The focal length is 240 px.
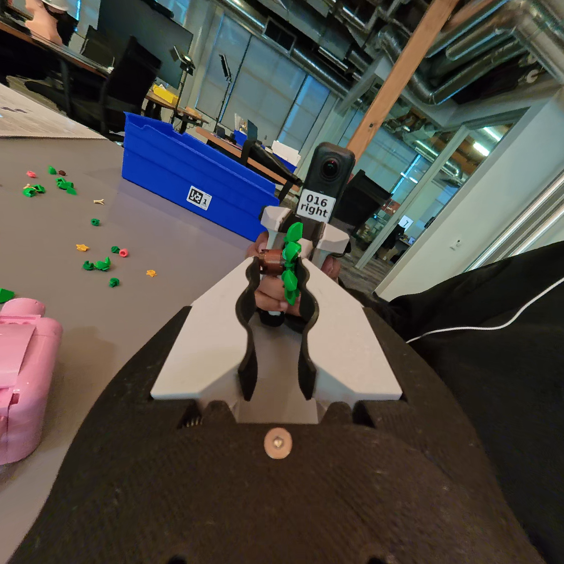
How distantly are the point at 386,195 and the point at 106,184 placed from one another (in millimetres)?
1807

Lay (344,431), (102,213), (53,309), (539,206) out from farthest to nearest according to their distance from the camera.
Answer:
(539,206), (102,213), (53,309), (344,431)

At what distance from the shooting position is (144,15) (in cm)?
415.6

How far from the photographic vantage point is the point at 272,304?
251mm

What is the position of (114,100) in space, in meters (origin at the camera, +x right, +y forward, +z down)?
(-1.187, 1.676, -1.284)

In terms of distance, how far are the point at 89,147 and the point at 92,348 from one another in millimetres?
493

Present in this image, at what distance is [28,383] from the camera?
0.307 feet

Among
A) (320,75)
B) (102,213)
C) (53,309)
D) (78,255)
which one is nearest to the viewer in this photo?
(53,309)

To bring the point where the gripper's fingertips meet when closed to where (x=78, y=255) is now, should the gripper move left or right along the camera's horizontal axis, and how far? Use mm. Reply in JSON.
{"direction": "left", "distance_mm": 195}

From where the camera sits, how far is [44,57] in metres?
1.723

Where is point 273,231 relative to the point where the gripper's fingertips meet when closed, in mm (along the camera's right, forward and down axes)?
(-6, 16, -22)

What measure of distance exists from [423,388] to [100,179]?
1.610 feet

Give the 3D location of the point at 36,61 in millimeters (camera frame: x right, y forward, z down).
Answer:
(-1768, 1703, -1586)

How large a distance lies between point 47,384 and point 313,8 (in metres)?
5.472

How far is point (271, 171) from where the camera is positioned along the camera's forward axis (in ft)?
5.153

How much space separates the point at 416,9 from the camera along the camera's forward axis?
2694mm

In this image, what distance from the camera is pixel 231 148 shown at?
4.945 ft

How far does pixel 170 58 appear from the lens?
4418mm

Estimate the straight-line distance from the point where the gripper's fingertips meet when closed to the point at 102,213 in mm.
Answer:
285

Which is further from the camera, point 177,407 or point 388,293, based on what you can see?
point 388,293

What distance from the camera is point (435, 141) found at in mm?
4200

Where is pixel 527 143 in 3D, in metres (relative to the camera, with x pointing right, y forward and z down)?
(2.356, 2.271, -1.332)

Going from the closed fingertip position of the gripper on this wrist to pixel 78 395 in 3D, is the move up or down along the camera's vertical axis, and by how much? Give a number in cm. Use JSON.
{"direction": "down", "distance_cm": 8.1}

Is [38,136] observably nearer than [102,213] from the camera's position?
No

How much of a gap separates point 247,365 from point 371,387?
0.036 metres

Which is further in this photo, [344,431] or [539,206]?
[539,206]

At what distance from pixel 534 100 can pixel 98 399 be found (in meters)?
3.750
